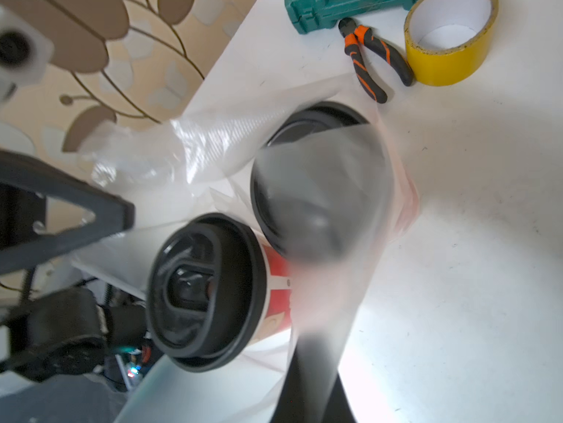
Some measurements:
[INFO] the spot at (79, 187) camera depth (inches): 6
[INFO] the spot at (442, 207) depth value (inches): 10
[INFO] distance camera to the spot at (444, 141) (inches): 10
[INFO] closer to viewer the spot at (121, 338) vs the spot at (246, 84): spot at (121, 338)
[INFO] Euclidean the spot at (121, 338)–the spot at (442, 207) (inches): 18
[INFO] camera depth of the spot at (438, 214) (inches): 10
